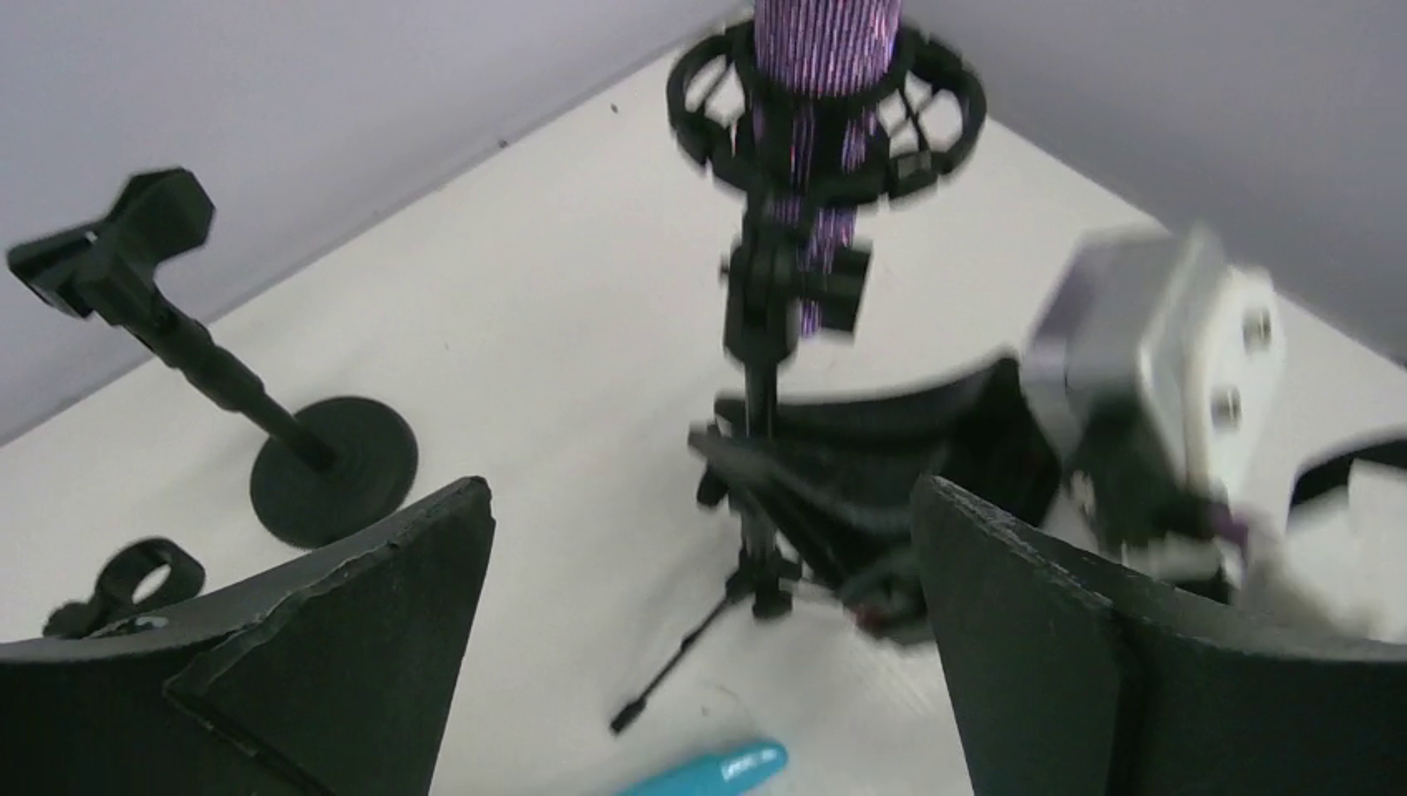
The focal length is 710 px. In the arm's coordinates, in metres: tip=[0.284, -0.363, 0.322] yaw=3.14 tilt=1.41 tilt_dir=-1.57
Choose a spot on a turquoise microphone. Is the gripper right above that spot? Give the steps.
Turquoise microphone: at (720, 766)
Going straight down, the gripper lands at: (724, 702)
Gap right in the picture ≈ -0.002 m
Gap up in the picture ≈ -0.034 m
Picture right, in the arm's axes = (cos(yaw), sin(yaw)) = (cos(3.14), sin(3.14)) = (-1.000, 0.002)
Picture up, in the arm's axes = (-sin(yaw), cos(yaw)) = (-0.002, -1.000)
Move = gap right × picture right + gap up × picture up = -0.002 × (-1.000, 0.002) + (-0.034) × (-0.002, -1.000) = (0.002, 0.034) m
Goal = tip + move = (0.284, -0.363) + (0.002, 0.034) = (0.286, -0.329) m
Length of the move = √(0.002² + 0.034²) = 0.034 m
Lined up (within 0.02 m)? 0.034 ≥ 0.02, so no
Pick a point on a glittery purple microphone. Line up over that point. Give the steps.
Glittery purple microphone: at (823, 40)
Going straight down, the gripper lands at: (724, 702)
Gap right in the picture ≈ 0.030 m
Gap up in the picture ≈ 0.099 m
Picture right, in the arm's axes = (cos(yaw), sin(yaw)) = (cos(3.14), sin(3.14)) = (-1.000, 0.002)
Picture up, in the arm's axes = (-sin(yaw), cos(yaw)) = (-0.002, -1.000)
Move = gap right × picture right + gap up × picture up = 0.030 × (-1.000, 0.002) + 0.099 × (-0.002, -1.000) = (-0.030, -0.099) m
Goal = tip + move = (0.284, -0.363) + (-0.030, -0.099) = (0.254, -0.462) m
Length of the move = √((-0.030)² + (-0.099)²) = 0.103 m
Lined up before the move (within 0.02 m)? 0.103 ≥ 0.02, so no
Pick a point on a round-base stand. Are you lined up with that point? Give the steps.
Round-base stand: at (314, 506)
Going straight down, the gripper lands at: (724, 702)
Gap right in the picture ≈ -0.266 m
Gap up in the picture ≈ 0.117 m
Picture right, in the arm's axes = (cos(yaw), sin(yaw)) = (cos(3.14), sin(3.14)) = (-1.000, 0.002)
Picture up, in the arm's axes = (-sin(yaw), cos(yaw)) = (-0.002, -1.000)
Move = gap right × picture right + gap up × picture up = -0.266 × (-1.000, 0.002) + 0.117 × (-0.002, -1.000) = (0.266, -0.118) m
Goal = tip + move = (0.284, -0.363) + (0.266, -0.118) = (0.550, -0.481) m
Length of the move = √(0.266² + (-0.118)²) = 0.291 m
Lined up (within 0.02 m)? 0.291 ≥ 0.02, so no
